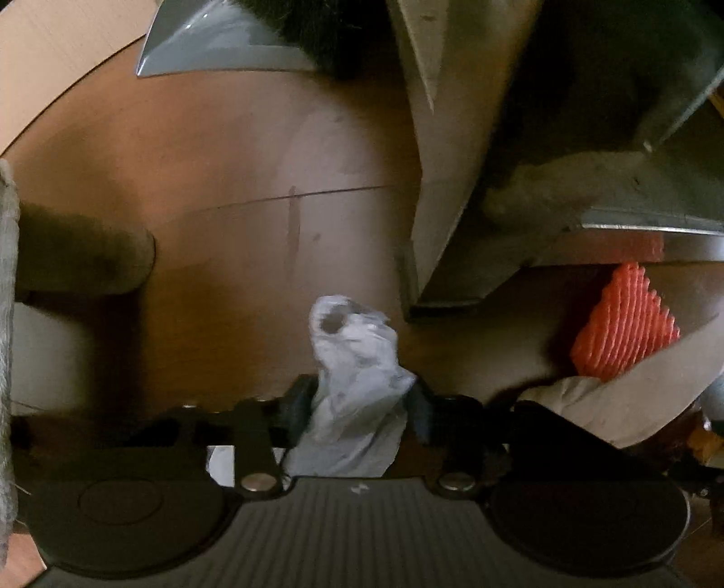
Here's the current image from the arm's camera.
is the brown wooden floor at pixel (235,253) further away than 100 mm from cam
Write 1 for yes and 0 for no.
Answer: 1
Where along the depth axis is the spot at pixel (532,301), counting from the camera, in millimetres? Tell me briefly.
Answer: The spot at pixel (532,301) sits about 165 mm away.
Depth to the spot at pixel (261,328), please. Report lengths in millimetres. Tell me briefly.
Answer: Roughly 171 mm from the viewpoint.
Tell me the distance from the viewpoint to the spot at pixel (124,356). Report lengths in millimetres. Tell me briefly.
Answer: 172 mm from the camera.
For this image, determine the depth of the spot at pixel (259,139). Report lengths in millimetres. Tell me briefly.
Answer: The camera is 194 mm from the spot at pixel (259,139).
